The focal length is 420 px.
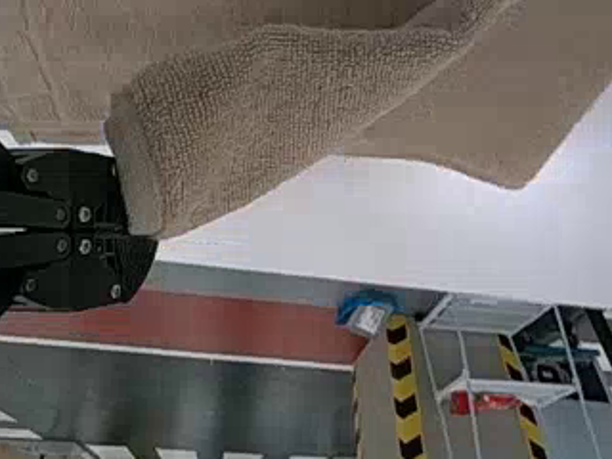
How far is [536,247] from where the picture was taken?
0.463 metres

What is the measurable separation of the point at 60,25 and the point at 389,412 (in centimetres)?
227.5

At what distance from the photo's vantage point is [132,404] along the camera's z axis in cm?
406.1

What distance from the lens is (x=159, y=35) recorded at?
0.882 feet

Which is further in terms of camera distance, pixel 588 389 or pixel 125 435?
pixel 125 435

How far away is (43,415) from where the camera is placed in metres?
4.463

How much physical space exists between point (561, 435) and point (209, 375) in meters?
2.410

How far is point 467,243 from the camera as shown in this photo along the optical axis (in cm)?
45.8

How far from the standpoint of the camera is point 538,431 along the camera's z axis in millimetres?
2078

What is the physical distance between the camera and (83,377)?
3431 mm

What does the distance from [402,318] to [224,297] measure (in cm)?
100.2

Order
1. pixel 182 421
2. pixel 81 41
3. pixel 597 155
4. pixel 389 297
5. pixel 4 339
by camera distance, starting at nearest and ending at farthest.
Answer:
1. pixel 81 41
2. pixel 597 155
3. pixel 389 297
4. pixel 4 339
5. pixel 182 421

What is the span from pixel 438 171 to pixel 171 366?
3.229 metres

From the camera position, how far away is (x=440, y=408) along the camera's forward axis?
2.000 m

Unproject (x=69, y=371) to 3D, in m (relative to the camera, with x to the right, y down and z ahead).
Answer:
(-1.924, 1.160, 3.320)

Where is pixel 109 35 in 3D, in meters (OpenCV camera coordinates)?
(-0.129, -0.128, 0.267)

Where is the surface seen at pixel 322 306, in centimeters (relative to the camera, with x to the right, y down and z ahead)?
(9.1, 43.8, 235.7)

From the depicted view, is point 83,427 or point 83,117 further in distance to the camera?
point 83,427

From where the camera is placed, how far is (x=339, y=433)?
4.896m

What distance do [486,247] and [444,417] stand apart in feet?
5.961

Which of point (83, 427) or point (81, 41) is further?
point (83, 427)

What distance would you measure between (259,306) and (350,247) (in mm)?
1973

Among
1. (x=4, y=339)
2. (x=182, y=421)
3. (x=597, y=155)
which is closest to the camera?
(x=597, y=155)
